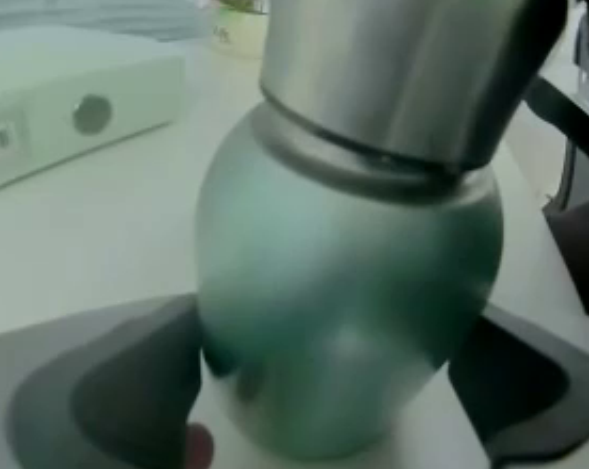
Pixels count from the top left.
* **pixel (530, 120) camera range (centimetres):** 63.3
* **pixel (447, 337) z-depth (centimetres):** 8.2
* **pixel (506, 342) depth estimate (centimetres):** 8.5
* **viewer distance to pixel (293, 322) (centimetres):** 7.6
